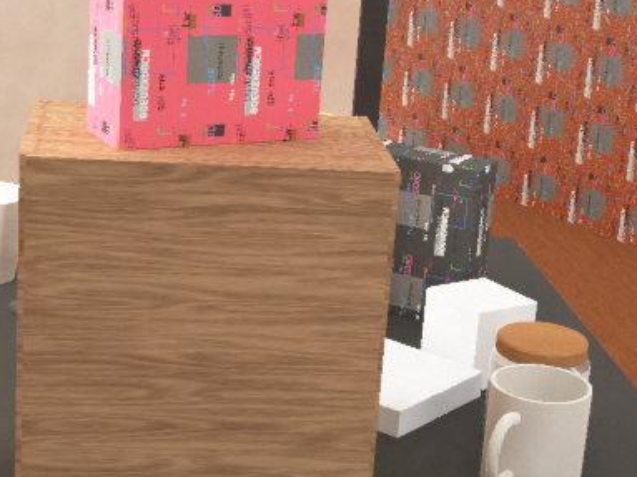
The mug at (x=534, y=434) is less than 50 cm from camera, true? Answer yes or no.
no

The spot at pixel (x=559, y=394) is less than 62 cm from camera, true? Answer yes or no.
no

The spot at pixel (x=373, y=261) is less than 200 cm from camera, true? Answer yes or no.
yes

The spot at pixel (x=358, y=205) is less than 200 cm from camera, true? Answer yes or no.
yes

The spot at pixel (x=411, y=419) is less than 300 cm from camera, true? Answer yes or no.
yes

The spot at pixel (x=355, y=260) is less than 160 cm from camera, true? Answer yes or no.
yes

